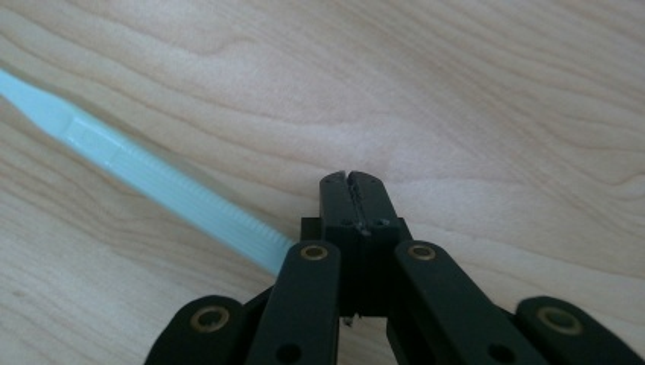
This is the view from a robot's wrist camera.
Operator: What is the distance between the camera and the spot at pixel (x=222, y=57)?
Robot: 0.113 meters
Operator: So how far away from us is the spot at pixel (x=349, y=88) in this picture?
Robot: 0.115 meters
Operator: What's the camera's distance to the spot at pixel (x=630, y=190)?
Robot: 0.122 meters
Operator: Say the depth of the spot at pixel (x=641, y=190).
Robot: 0.122 meters
Operator: How far from the camera would you say the spot at pixel (x=230, y=269) is?
Robot: 0.111 meters
Operator: How far would I have to move to get from the spot at pixel (x=78, y=177) to the spot at pixel (x=349, y=88) in a straight line?
Robot: 0.095 meters
